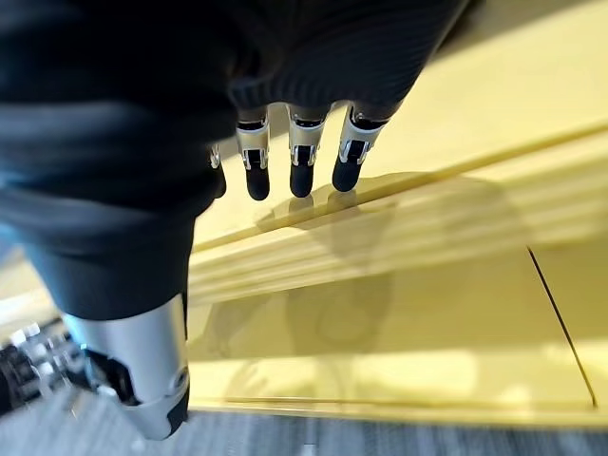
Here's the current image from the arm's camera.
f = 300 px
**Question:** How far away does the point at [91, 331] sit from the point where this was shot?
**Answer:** 7.0 centimeters

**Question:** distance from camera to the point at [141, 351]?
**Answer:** 7.6 centimeters

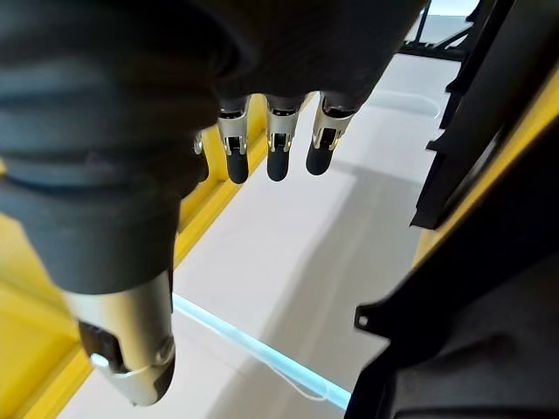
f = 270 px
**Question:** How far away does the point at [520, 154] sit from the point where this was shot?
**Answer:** 8.8 centimeters

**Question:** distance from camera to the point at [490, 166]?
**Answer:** 18.6 centimeters

